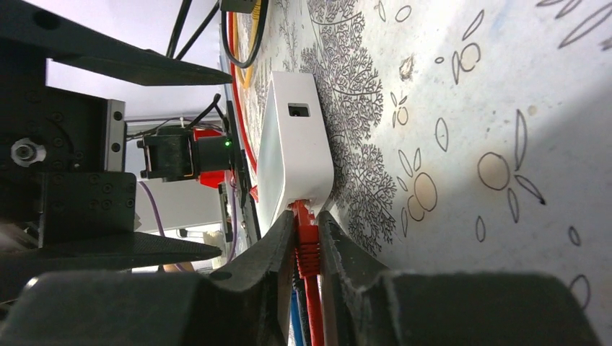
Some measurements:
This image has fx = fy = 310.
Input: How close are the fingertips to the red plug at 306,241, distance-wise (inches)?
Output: 0.9 inches.
